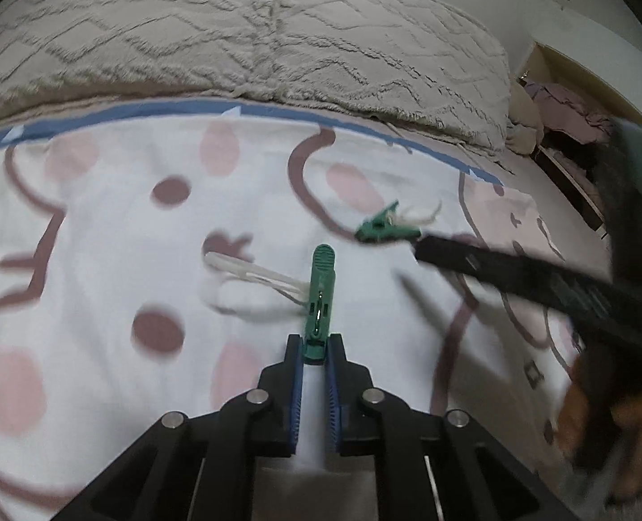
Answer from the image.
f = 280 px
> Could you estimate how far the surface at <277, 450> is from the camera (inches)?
Around 2.4 inches.
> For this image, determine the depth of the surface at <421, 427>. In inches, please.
Around 2.5 inches.
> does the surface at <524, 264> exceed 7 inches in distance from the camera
No.
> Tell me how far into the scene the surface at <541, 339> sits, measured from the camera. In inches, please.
Around 7.5 inches.
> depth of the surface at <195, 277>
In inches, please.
Around 4.8 inches.
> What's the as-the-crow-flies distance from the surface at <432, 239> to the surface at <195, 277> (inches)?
Around 4.8 inches.
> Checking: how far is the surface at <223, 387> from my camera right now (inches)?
Around 3.8 inches.
